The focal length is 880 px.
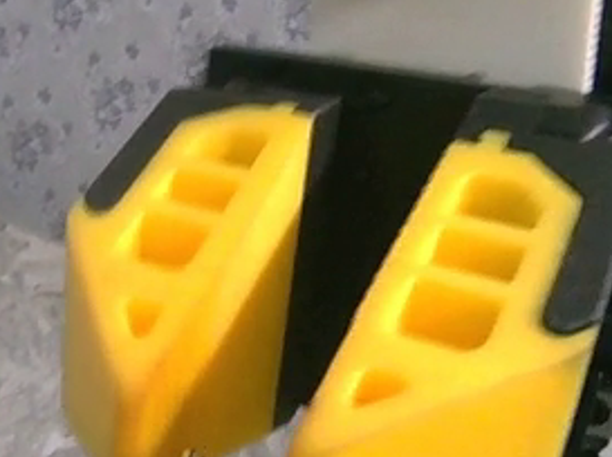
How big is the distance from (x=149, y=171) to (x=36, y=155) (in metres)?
0.65

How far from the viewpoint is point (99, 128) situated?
0.73 meters

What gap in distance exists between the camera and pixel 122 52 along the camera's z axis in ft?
2.30

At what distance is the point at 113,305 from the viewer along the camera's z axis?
4.19 inches

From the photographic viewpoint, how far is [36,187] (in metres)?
0.75

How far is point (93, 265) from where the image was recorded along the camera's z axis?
11.2 cm

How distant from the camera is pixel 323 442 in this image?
0.300 ft

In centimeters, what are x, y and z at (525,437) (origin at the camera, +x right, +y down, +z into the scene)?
(2.4, 2.3, 10.2)

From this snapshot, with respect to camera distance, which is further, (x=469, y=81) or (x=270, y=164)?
(x=469, y=81)

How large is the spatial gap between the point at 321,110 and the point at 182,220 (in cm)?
3.6

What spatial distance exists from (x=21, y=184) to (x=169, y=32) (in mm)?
193

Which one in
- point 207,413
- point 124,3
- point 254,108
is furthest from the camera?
point 124,3

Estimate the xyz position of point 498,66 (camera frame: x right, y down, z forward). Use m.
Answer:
(0.032, -0.027, 0.157)

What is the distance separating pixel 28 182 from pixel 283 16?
264 mm

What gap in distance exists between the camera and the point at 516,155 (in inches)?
5.16

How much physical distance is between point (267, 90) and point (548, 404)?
76 mm

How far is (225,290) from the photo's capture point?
0.12m

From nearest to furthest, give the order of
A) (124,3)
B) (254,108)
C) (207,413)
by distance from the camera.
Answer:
(207,413), (254,108), (124,3)

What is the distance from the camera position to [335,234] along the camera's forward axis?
164 millimetres

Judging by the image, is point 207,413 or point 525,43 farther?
point 525,43

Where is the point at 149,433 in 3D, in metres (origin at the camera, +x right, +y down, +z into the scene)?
(-0.018, 0.024, 0.099)

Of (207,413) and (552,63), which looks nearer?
(207,413)

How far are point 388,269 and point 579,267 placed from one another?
0.02m
